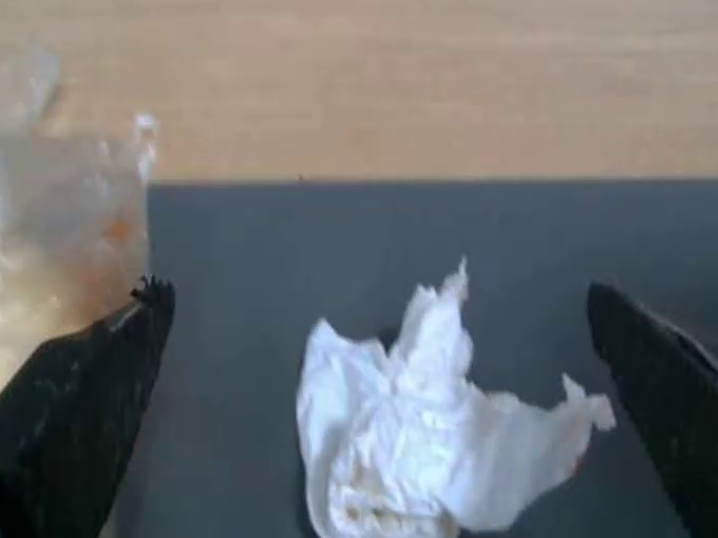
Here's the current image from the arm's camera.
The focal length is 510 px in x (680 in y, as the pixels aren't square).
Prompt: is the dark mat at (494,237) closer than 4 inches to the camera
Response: no

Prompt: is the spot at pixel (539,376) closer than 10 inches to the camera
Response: yes

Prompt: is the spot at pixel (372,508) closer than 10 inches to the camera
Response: yes

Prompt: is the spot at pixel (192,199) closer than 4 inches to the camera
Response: no

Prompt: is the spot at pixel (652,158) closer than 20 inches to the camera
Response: yes

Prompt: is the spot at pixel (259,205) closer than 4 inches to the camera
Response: no

